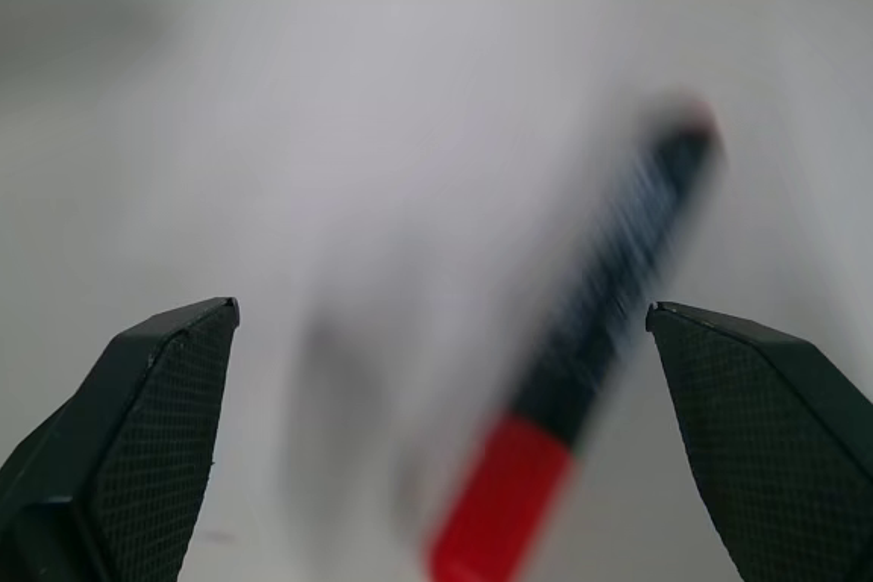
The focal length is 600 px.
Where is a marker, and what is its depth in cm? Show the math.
Location: (578, 372)
Edge pixels: (539, 343), (606, 378)
Size in the image = sqrt((606 - 539)^2 + (378 - 343)^2) = 76 px
Actual size ≈ 1.5 cm
Depth = focal length * actual size / size in the image = 600 * 1.5 / 76 = 11.8 cm
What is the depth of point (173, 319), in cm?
8.3
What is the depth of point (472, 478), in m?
0.115
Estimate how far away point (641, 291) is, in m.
0.135
